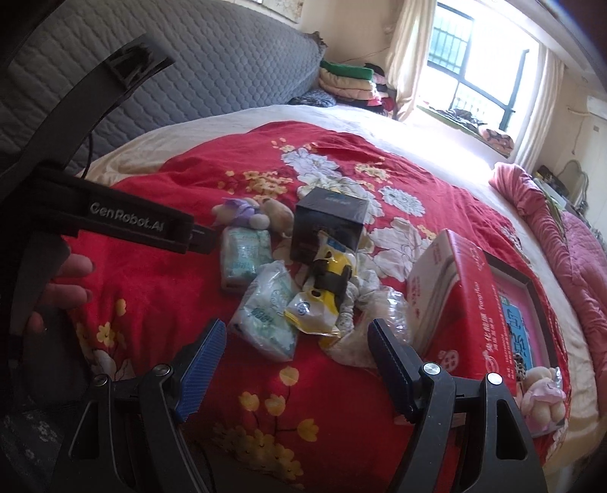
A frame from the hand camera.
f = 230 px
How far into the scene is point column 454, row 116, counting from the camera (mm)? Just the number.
2164

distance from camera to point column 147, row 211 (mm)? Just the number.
86

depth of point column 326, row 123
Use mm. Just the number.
825

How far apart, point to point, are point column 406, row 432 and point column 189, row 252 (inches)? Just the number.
11.3

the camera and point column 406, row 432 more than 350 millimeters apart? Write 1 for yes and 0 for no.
0

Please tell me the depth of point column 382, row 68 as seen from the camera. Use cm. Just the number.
185.6

